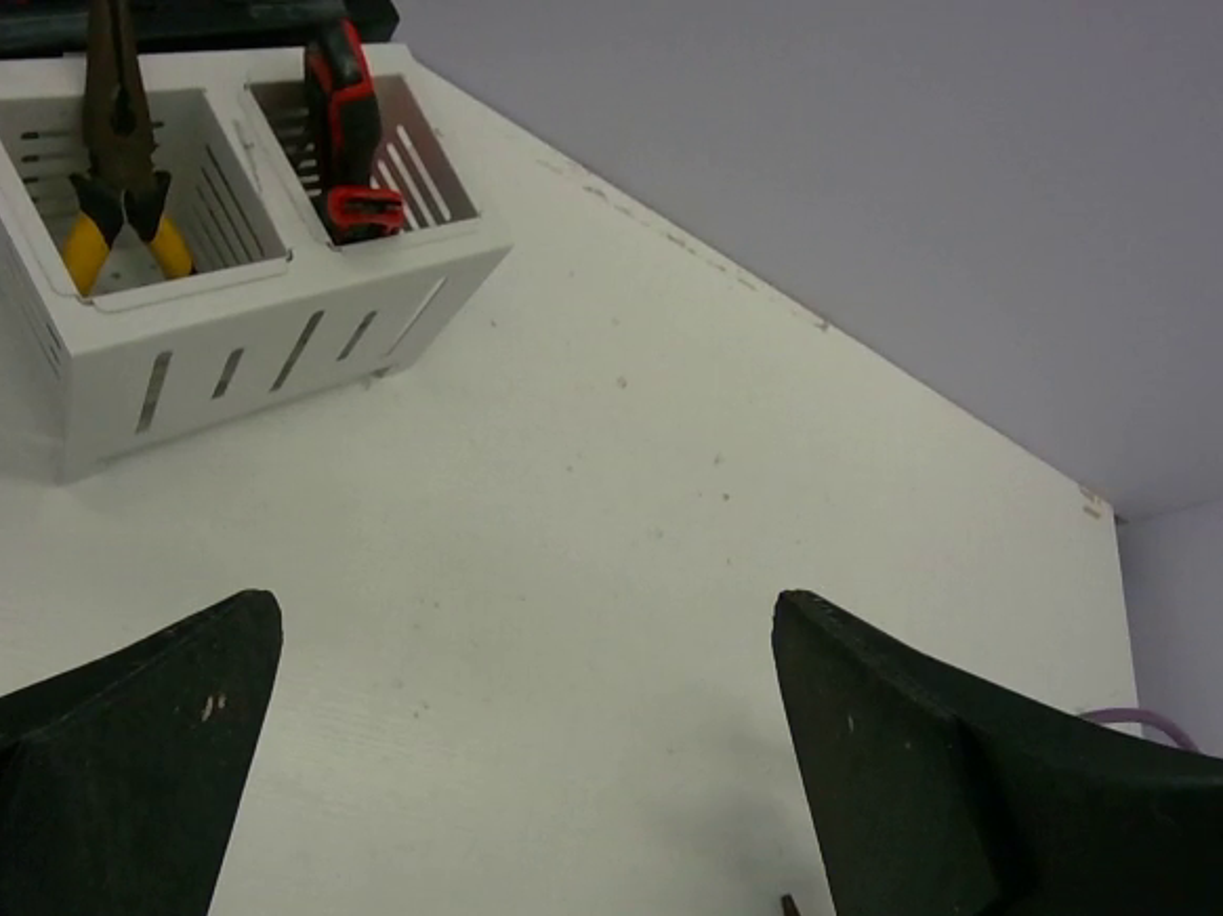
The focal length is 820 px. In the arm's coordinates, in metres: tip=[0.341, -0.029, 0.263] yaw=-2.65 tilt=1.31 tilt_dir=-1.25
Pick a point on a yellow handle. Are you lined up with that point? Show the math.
Yellow handle: at (85, 251)
Spot straight below the gripper: (230, 745)
Error right in the picture ≈ -0.093 m
Error up in the picture ≈ 0.161 m
Picture right, in the arm's axes = (cos(yaw), sin(yaw)) = (cos(-2.65), sin(-2.65)) = (-0.882, -0.472)
Picture up, in the arm's axes = (-sin(yaw), cos(yaw)) = (0.472, -0.882)
Move = error right × picture right + error up × picture up = -0.093 × (-0.882, -0.472) + 0.161 × (0.472, -0.882) = (0.158, -0.098) m
Target = tip + move = (0.341, -0.029) + (0.158, -0.098) = (0.499, -0.127) m
Length of the move = √(0.158² + (-0.098)²) = 0.186 m
Lined up (within 0.02 m)? 0.186 ≥ 0.02, so no
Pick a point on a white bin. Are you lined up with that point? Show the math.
White bin: at (286, 314)
Spot straight below the gripper: (230, 745)
Error right in the picture ≈ -0.023 m (measured parallel to the ground, though from here the point appears right of the landing spot)
Error up in the picture ≈ 0.144 m
Picture right, in the arm's axes = (cos(yaw), sin(yaw)) = (cos(-2.65), sin(-2.65)) = (-0.882, -0.472)
Picture up, in the arm's axes = (-sin(yaw), cos(yaw)) = (0.472, -0.882)
Move = error right × picture right + error up × picture up = -0.023 × (-0.882, -0.472) + 0.144 × (0.472, -0.882) = (0.088, -0.116) m
Target = tip + move = (0.341, -0.029) + (0.088, -0.116) = (0.429, -0.145) m
Length of the move = √(0.088² + (-0.116)²) = 0.146 m
Lined up (within 0.02 m)? 0.146 ≥ 0.02, so no
